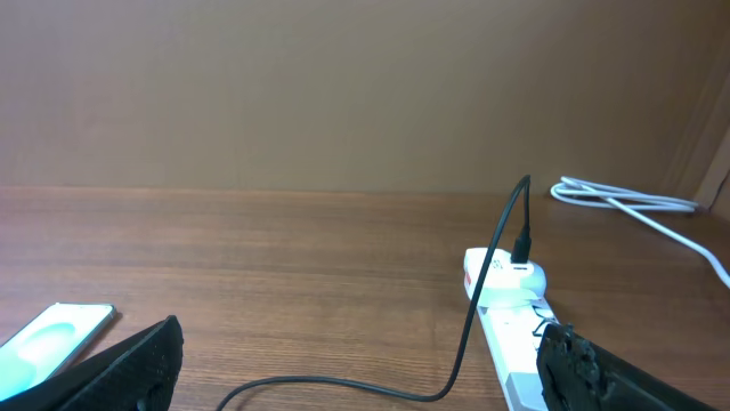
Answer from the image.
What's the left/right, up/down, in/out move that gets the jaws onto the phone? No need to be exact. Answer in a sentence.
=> It's 0.27 meters to the left, 0.17 meters down and 0.17 meters forward.
